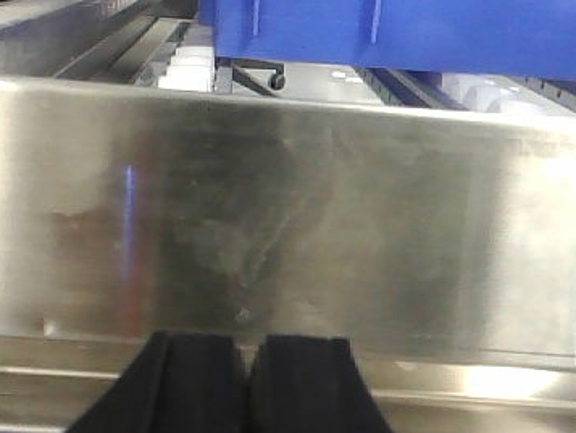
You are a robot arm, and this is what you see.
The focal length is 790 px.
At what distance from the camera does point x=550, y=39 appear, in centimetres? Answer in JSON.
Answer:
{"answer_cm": 49}
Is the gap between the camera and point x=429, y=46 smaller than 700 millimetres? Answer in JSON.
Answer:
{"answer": true}
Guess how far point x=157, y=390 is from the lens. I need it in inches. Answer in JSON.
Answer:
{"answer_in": 4}
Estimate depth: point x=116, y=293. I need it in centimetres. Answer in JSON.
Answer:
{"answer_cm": 20}
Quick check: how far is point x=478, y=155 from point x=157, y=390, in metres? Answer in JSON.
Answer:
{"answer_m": 0.13}
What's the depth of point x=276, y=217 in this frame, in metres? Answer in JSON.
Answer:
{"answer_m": 0.20}
